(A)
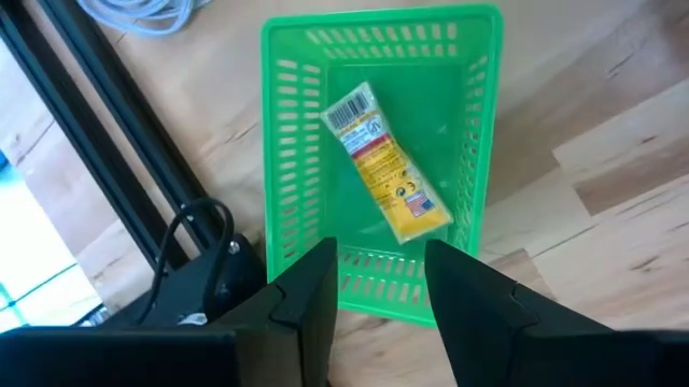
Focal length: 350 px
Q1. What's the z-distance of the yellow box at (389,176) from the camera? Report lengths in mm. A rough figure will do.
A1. Along the camera's viewing axis, the yellow box at (389,176) is 203 mm out.

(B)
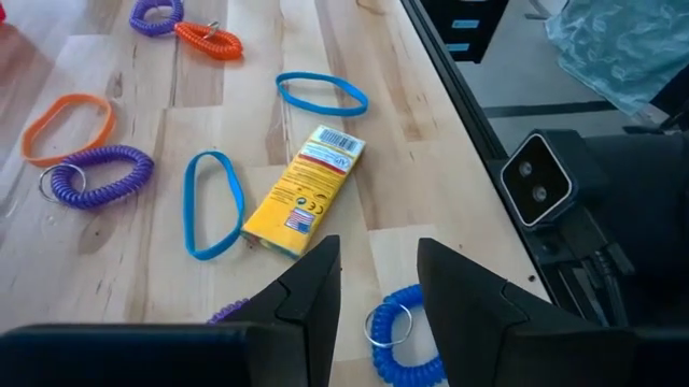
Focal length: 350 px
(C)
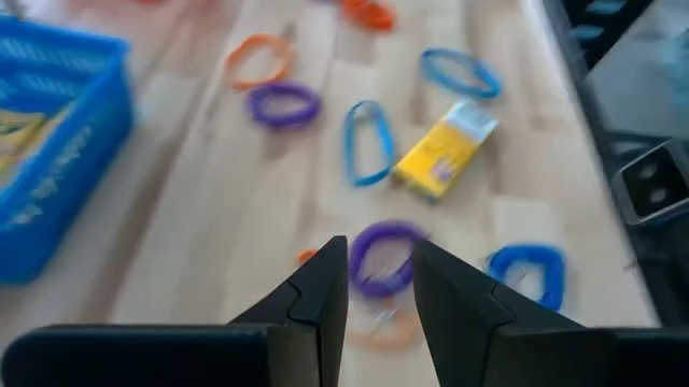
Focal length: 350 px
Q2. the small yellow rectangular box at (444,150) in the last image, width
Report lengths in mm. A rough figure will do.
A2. Edge to edge, the small yellow rectangular box at (444,150) in the last image spans 37 mm.

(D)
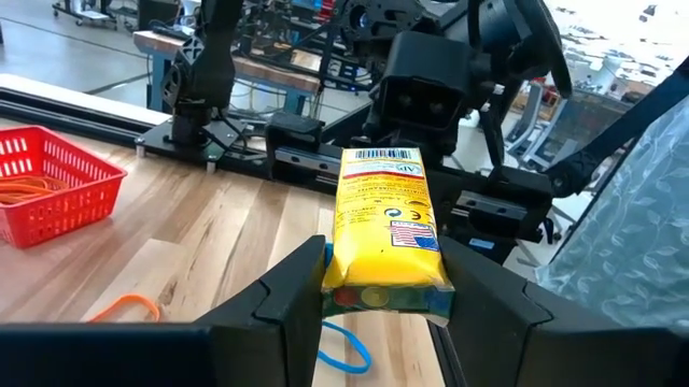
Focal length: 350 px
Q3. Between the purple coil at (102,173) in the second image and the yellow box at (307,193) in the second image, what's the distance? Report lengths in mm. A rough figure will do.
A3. As the crow flies, the purple coil at (102,173) in the second image to the yellow box at (307,193) in the second image is 133 mm.

